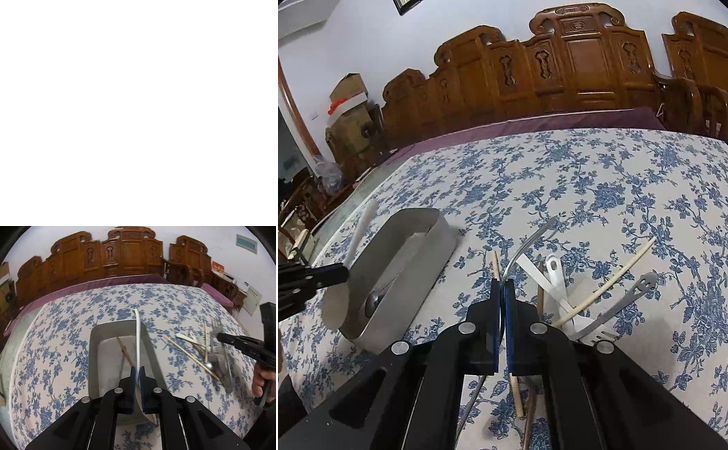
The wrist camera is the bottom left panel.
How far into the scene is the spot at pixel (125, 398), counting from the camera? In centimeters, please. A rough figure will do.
8
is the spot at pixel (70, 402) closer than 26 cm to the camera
yes
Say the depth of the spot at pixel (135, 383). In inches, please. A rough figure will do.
4
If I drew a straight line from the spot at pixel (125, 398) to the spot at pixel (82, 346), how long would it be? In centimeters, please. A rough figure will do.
23
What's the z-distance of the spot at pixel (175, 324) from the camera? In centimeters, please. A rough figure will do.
32
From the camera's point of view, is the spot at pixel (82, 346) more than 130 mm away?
yes
